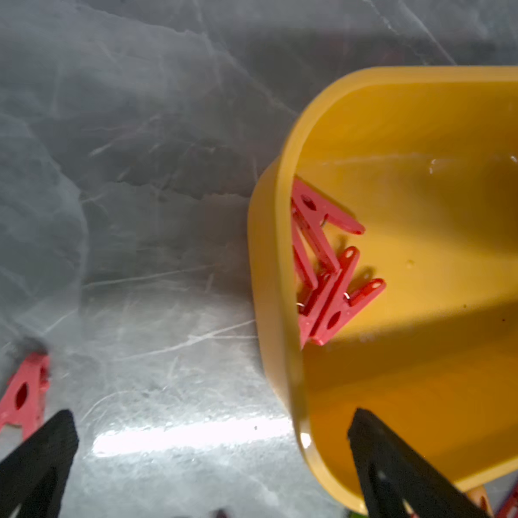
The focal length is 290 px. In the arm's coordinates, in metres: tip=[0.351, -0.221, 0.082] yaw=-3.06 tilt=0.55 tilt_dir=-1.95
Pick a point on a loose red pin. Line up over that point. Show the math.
Loose red pin: at (11, 408)
Spot straight below the gripper: (189, 360)
Error right in the picture ≈ -0.082 m
Error up in the picture ≈ -0.011 m
Picture right, in the arm's axes = (cos(yaw), sin(yaw)) = (cos(-3.06), sin(-3.06)) = (-0.997, -0.082)
Picture up, in the arm's axes = (-sin(yaw), cos(yaw)) = (0.082, -0.997)
Move = error right × picture right + error up × picture up = -0.082 × (-0.997, -0.082) + (-0.011) × (0.082, -0.997) = (0.081, 0.018) m
Target = tip + move = (0.351, -0.221) + (0.081, 0.018) = (0.432, -0.203) m
Distance to move = √(0.081² + 0.018²) = 0.083 m
Already lined up (within 0.02 m)? 0.083 ≥ 0.02, so no
